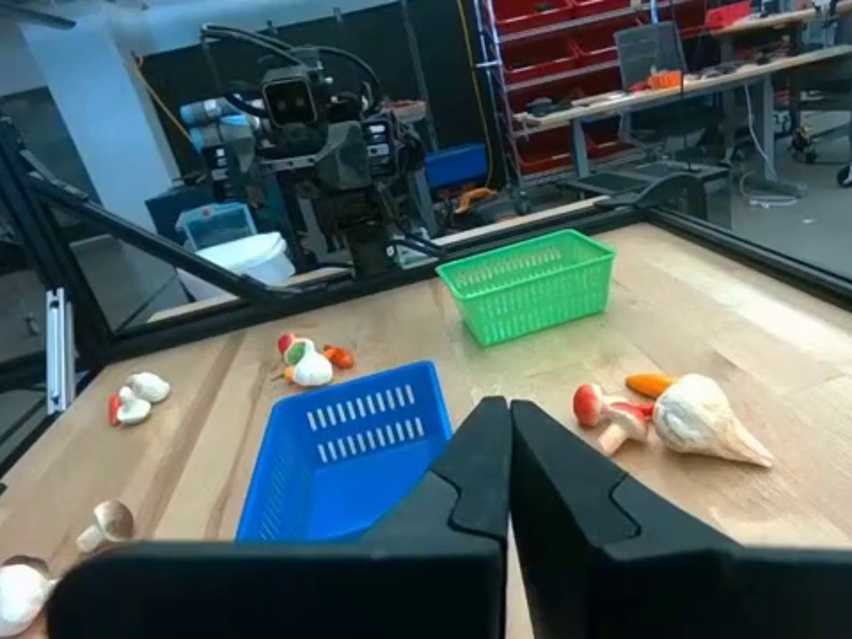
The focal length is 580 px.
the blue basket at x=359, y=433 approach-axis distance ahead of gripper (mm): 255
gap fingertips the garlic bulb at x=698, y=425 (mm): 248
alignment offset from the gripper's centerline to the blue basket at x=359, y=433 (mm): left: 80, then down: 158
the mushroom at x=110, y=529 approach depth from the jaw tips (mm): 208
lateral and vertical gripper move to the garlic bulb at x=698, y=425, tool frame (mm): right: 123, then down: 110
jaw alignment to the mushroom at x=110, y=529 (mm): left: 239, then down: 202
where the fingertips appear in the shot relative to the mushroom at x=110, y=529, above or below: above
